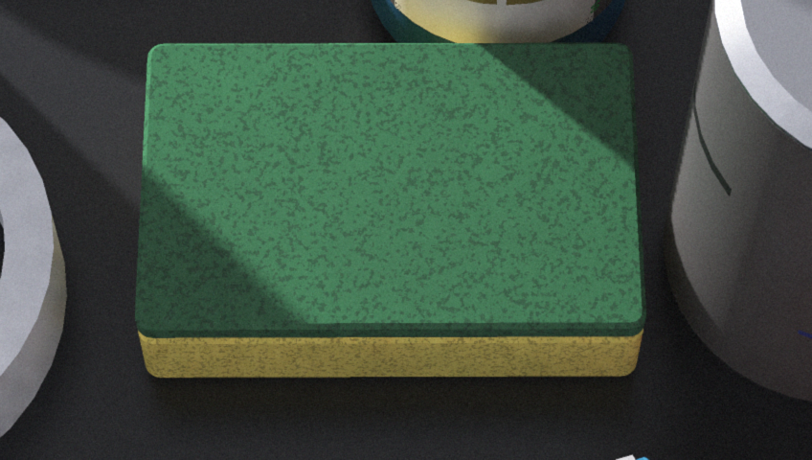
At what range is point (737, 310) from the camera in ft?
1.706

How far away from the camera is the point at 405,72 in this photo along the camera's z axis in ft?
1.802

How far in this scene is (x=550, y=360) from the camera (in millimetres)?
537

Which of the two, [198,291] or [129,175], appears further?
[129,175]

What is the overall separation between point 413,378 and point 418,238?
0.034m

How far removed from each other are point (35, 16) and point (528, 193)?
0.131 metres

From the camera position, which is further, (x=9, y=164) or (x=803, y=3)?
(x=9, y=164)

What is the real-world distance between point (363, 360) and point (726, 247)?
0.084 metres

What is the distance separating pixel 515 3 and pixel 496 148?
0.033 meters

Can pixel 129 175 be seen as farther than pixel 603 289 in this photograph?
Yes

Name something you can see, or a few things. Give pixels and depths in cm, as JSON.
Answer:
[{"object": "sponge", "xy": [390, 211], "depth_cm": 53.4}]

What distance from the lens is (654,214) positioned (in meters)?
0.564

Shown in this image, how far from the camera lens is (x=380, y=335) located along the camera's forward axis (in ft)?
1.723

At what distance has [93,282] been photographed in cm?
55.6

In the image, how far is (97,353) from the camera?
549 mm

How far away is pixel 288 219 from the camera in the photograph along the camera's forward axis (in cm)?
53.3

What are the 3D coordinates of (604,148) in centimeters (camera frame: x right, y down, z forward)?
(4.3, -1.8, 54.1)

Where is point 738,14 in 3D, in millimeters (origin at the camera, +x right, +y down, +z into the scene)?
(61, -39, 460)
